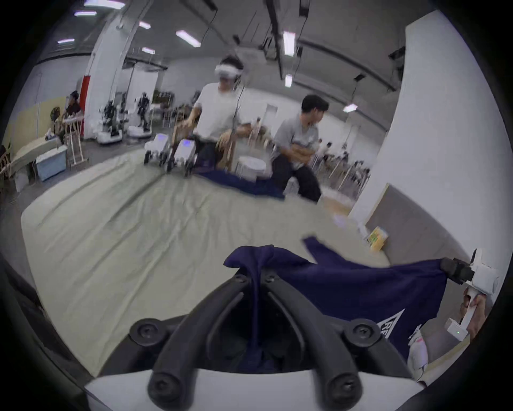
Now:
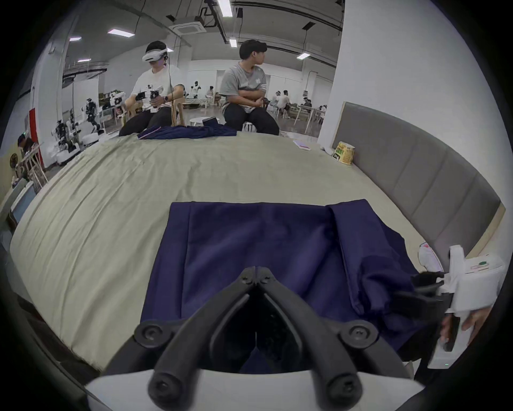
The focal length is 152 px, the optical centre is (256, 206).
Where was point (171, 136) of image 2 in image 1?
[224, 182]
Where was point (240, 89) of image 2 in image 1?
[293, 142]
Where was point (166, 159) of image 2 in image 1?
[220, 219]
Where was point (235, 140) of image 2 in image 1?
[283, 207]
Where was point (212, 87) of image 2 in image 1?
[259, 118]
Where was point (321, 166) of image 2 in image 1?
[355, 255]
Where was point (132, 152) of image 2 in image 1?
[182, 188]
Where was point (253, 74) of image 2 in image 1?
[308, 130]
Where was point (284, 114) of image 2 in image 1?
[321, 164]
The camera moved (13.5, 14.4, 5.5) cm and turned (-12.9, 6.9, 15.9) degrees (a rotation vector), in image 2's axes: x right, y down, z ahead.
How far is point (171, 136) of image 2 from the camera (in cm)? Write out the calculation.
Same point in image 1: (224, 182)
Lens distortion: too large to triangulate
Depth: about 68.3 cm
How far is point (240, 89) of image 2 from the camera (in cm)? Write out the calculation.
Same point in image 1: (293, 142)
Lens distortion: too large to triangulate
Depth: about 110.4 cm
